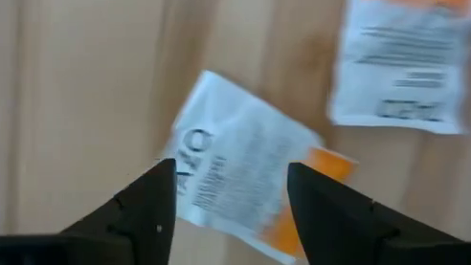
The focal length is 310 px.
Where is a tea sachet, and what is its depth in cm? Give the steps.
Pixel: (245, 175)
Edge pixels: (215, 228), (281, 113)
Apparent span = sqrt((281 - 215)^2 + (228 - 113)^2) = 133 px
Real span ≈ 6.3 cm
Depth = focal length * real span / apparent span = 310 * 6.3 / 133 = 14.7 cm
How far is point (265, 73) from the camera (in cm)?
13.6
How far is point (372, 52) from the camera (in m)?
0.137
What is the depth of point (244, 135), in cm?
13.9
